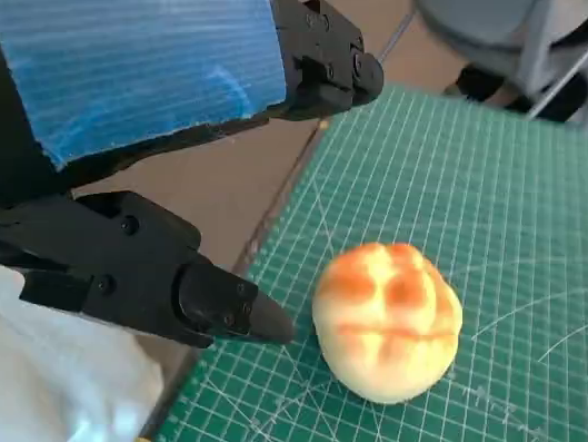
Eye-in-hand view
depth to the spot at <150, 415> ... 8.0 inches
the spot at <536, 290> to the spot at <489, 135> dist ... 5.8 inches
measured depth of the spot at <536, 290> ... 10.3 inches
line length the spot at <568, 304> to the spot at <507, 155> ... 5.3 inches
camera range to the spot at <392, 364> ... 6.7 inches
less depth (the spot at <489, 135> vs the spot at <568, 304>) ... the spot at <568, 304>
